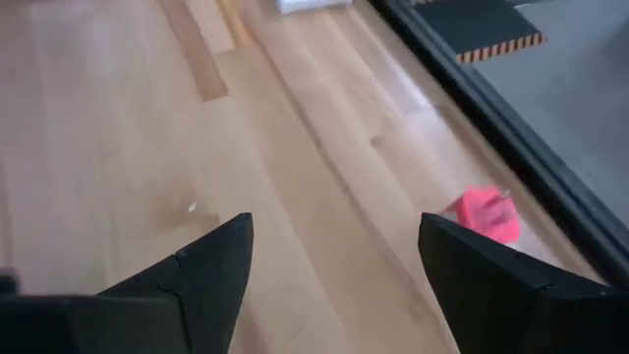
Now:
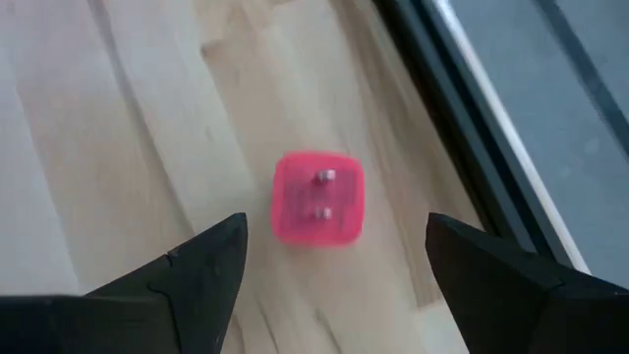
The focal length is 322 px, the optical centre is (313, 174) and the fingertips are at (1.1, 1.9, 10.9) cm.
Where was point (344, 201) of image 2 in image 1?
[508, 214]
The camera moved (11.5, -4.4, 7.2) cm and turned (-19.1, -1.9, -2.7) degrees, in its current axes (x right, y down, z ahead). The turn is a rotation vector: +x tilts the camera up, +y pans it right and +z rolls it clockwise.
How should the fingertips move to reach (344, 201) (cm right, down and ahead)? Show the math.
Match in image 1: (508, 214)
Lens distortion: small
Without the rotation = (508, 214) rotated by (19.1, 1.9, 2.7) degrees = (525, 115)
Parallax in x = 525 − 344 = 181 px
Pixels from centre = 525 − 313 = 212 px
Depth = (focal length × move right − pixels from centre × move ahead) / parallax = (322 × 11.5 − 212 × 7.2) / 181 = (3703 − 1526.4) / 181 = 2176.6 / 181 = 12.0 cm
Right of the camera = (x − centre x) × depth / focal length = (344 − 313) × 12.0 / 322 = 1.2 cm
Down from the camera = (y − centre y) × depth / focal length = (201 − 174) × 12.0 / 322 = 1.0 cm
From the fingertips = (right, down, depth) − fingertips = (1.2, 1.0, 12.0) − (1.1, 1.9, 10.9) = (0.1, -0.9, 1.1) cm
Between the fingers? maybe
